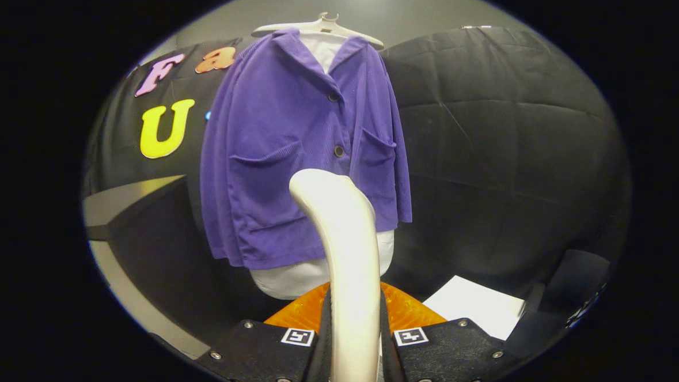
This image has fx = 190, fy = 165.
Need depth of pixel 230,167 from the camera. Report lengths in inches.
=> About 10.4 in.
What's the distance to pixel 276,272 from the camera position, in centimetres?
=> About 30.4 cm.
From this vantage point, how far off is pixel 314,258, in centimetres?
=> About 31.6 cm.
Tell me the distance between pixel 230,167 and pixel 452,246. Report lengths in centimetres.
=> About 78.6 cm.
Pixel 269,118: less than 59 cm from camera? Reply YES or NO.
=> YES.
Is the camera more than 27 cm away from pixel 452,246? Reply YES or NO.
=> YES.
